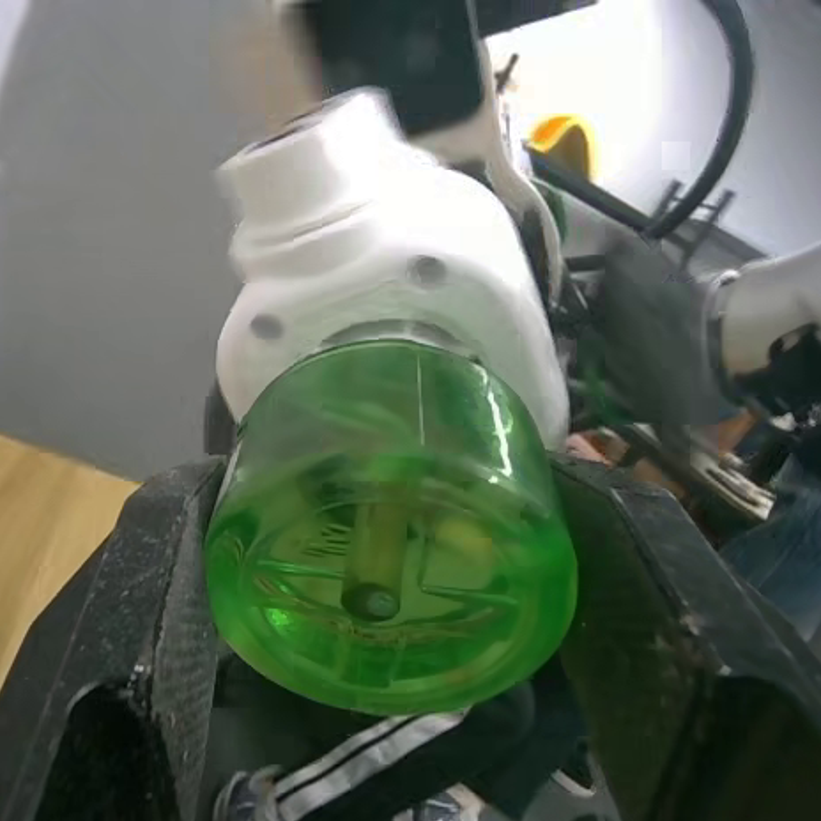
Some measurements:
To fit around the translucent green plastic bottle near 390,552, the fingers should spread 4.0 cm.
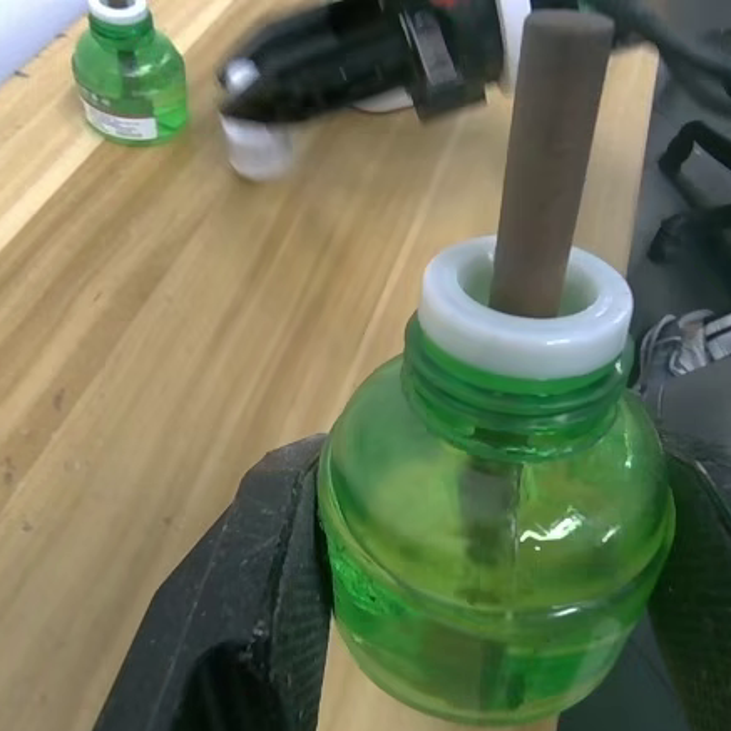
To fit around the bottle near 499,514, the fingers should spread 3.9 cm.
